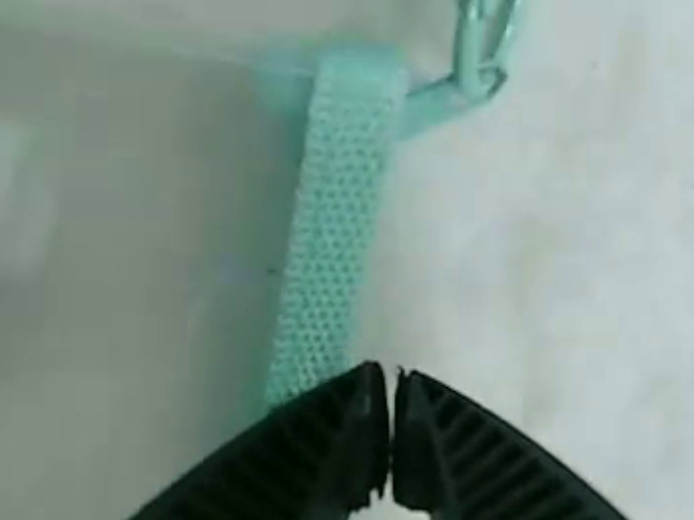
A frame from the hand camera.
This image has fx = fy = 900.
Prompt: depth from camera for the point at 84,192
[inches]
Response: 6.0 inches

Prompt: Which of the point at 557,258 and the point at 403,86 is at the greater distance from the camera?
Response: The point at 557,258

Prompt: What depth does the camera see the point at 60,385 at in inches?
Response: 6.1 inches

